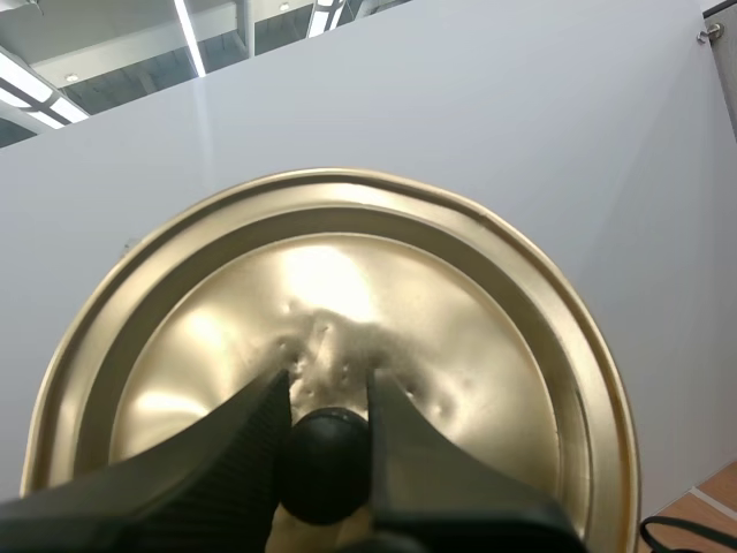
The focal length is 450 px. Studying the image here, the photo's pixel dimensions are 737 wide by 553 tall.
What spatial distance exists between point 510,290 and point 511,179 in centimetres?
44.5

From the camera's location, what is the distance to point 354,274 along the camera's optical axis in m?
0.14

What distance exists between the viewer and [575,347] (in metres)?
0.13

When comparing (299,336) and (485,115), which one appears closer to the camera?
(299,336)

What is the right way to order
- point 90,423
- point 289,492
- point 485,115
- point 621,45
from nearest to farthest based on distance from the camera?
point 289,492
point 90,423
point 485,115
point 621,45

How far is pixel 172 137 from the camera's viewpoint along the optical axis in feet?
1.51

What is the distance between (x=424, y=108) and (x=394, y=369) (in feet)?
1.44

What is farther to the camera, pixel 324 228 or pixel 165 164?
pixel 165 164

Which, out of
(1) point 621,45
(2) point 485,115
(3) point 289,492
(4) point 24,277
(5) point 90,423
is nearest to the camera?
(3) point 289,492

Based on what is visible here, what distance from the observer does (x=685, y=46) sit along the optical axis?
23.13 inches

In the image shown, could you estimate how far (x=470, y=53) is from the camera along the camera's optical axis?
0.52 m

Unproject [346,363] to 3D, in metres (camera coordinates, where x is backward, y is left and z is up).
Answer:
(-0.136, 0.009, -0.027)

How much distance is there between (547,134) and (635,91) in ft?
0.47

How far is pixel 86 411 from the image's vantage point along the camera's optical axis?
0.422ft

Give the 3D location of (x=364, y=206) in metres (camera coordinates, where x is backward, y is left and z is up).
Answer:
(-0.137, 0.004, 0.021)

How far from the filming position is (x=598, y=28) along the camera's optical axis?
1.821ft

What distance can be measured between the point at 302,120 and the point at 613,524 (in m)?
0.46

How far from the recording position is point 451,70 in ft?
1.69

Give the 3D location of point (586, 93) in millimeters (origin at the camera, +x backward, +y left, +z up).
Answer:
(-560, -264, 229)

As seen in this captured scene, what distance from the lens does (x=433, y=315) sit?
14.0cm

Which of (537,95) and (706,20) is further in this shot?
(706,20)

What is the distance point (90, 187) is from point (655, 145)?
681 mm

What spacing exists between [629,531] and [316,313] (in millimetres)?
106
